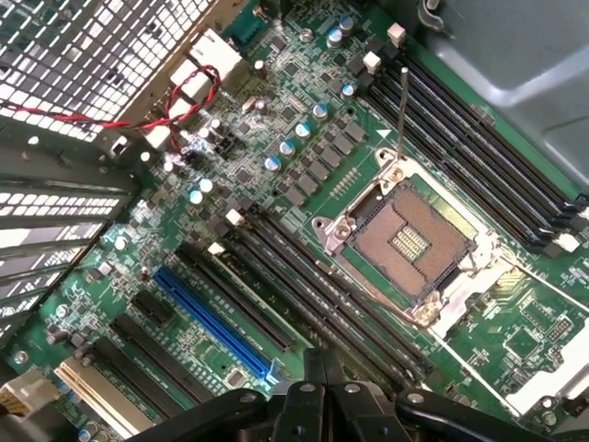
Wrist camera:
[request] How far from the camera would you say the socket at (x=414, y=235) is? No need to be exact.
[reply] 9 inches.
[request] How far back from the lens is the perforated metal wall at (x=102, y=41)? No need to be exact.
[reply] 6 inches.
[request] I'm wondering how far the socket at (x=414, y=235) is from the spot at pixel (x=167, y=24). No need to be exact.
[reply] 7 inches.
[request] Give the depth of the spot at pixel (x=321, y=40) relative to the camera. No need to be exact.
[reply] 8 inches.
[request] What's farther from the viewpoint: the spot at pixel (x=70, y=279) or the spot at pixel (x=167, y=24)?
[reply] The spot at pixel (x=70, y=279).
[request] Depth check: is the spot at pixel (x=119, y=145) in front of the spot at pixel (x=20, y=188) from the camera's point of view? True or false?
[reply] False.
[request] Checking: how far is the spot at pixel (x=97, y=145) from my camera right now? No need to be exact.
[reply] 8 inches.
